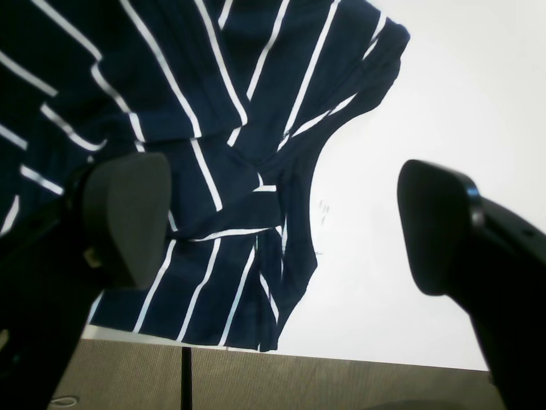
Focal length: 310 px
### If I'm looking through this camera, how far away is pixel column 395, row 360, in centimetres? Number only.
27.6

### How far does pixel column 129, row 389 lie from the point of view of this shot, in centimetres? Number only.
94.5

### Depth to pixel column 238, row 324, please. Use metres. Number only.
0.208

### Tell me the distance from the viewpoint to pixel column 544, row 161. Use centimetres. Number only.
26.2

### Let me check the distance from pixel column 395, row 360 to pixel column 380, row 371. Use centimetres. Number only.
101.2

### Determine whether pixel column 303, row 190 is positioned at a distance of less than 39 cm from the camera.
Yes

